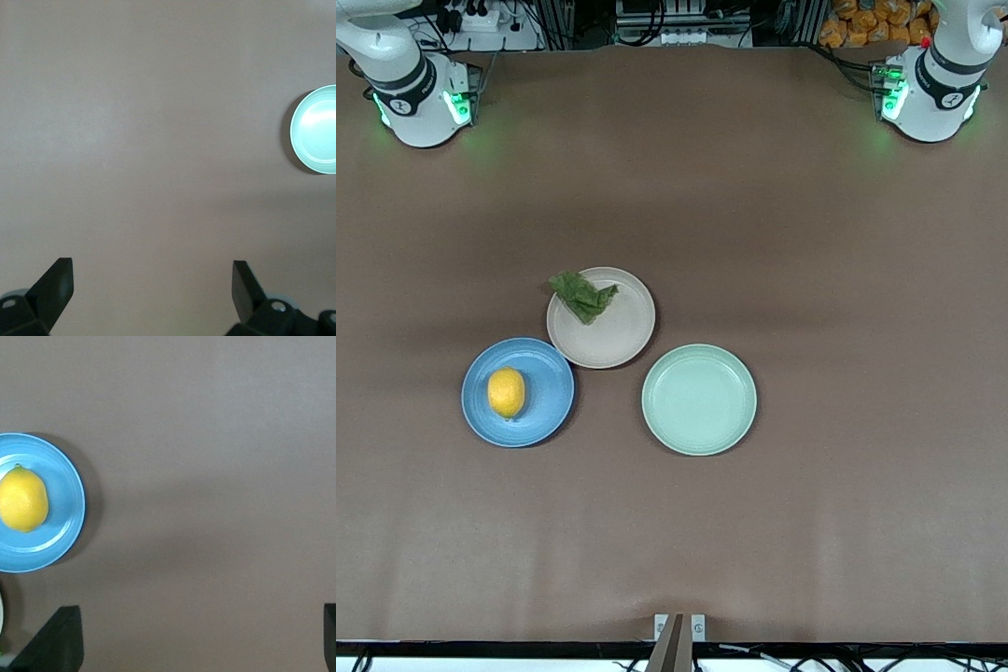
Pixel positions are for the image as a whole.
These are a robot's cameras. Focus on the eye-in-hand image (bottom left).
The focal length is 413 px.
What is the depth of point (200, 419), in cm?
59.2
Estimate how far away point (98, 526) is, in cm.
59.8
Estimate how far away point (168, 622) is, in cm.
60.8
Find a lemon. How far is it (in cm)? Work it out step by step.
Location: (22, 500)
Edges: (0, 479), (43, 521)
Size in the image = √((43 − 0)² + (521 − 479)²) = 60 px
True size ≈ 7.7 cm
Distance = focal length × true size / size in the image = 413 × 7.7 / 60 = 53.0 cm
